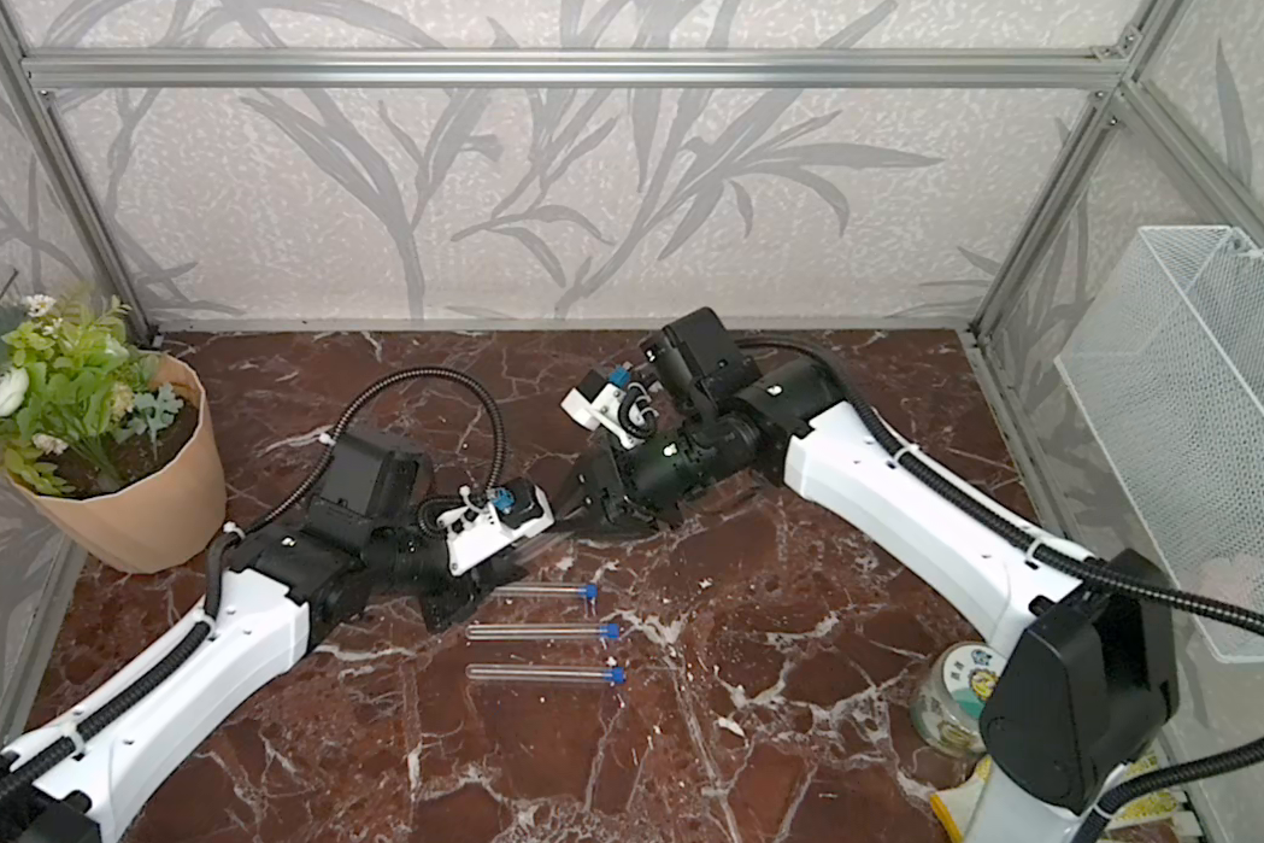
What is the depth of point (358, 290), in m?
1.23
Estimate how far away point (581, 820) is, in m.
0.82
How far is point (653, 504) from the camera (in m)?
0.72
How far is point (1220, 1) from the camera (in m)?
0.87
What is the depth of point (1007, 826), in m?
0.57
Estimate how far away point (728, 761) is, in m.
0.86
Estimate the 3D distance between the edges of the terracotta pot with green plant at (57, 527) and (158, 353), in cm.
19.9
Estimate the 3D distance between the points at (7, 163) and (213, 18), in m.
0.28
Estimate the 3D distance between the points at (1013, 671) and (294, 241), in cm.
96.3
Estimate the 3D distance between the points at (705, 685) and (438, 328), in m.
0.60
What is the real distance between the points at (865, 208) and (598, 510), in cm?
65.5
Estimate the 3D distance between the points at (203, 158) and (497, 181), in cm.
35.5
